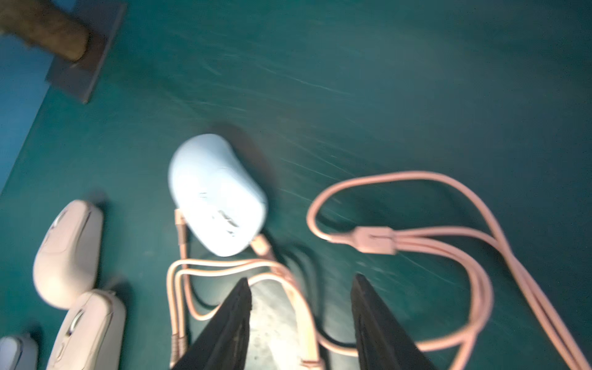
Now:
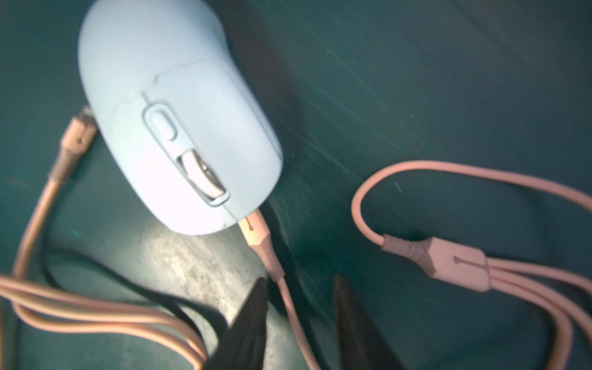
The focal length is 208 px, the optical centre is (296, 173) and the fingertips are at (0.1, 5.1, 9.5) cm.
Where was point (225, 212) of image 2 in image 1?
[241, 238]
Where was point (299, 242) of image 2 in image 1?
[287, 248]
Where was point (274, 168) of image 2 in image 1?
[260, 209]
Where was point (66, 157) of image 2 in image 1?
[181, 229]
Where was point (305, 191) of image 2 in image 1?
[286, 218]
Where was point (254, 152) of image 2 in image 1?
[249, 204]
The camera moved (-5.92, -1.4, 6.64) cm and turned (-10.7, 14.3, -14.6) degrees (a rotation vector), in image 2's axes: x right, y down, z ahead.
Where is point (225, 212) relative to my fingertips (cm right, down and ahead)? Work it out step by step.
In image 1: (241, 238)
Lens distortion: small
Corrected for the turn = (241, 238) rotated by (10.7, -14.3, 14.6) degrees = (172, 178)
Shift in x = 172 − 225 = -53 px
Pixels from centre = 172 − 296 = -124 px
Depth = (focal length × move right − pixels from centre × move ahead) / shift = (208 × (-5.92) − (-124) × 6.64) / (-53) = (-1231.36 − (-823.36)) / (-53) = -408 / (-53) = 7.7 cm
Right of the camera = (x − centre x) × depth / focal length = (225 − 296) × 7.7 / 208 = -2.6 cm
Down from the camera = (y − centre y) × depth / focal length = (212 − 173) × 7.7 / 208 = 1.4 cm
Offset = (right, down, depth) − fingertips = (-2.6, 1.4, 7.7) − (0.1, 5.1, 9.5) = (-2.7, -3.7, -1.8) cm
Would closing now pinch that exact spot? no
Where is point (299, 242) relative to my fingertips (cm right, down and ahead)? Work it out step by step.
In image 1: (287, 248)
Lens distortion: small
Corrected for the turn = (287, 248) rotated by (10.7, -14.3, 14.6) degrees = (221, 198)
Shift in x = 221 − 299 = -78 px
Pixels from centre = 221 − 296 = -75 px
Depth = (focal length × move right − pixels from centre × move ahead) / shift = (208 × (-5.92) − (-75) × 6.64) / (-78) = (-1231.36 − (-498)) / (-78) = -733.36 / (-78) = 9.4 cm
Right of the camera ≈ 0.2 cm
Down from the camera ≈ 2.9 cm
Offset = (right, down, depth) − fingertips = (0.2, 2.9, 9.4) − (0.1, 5.1, 9.5) = (0.1, -2.2, -0.1) cm
Would closing now pinch that exact spot? no
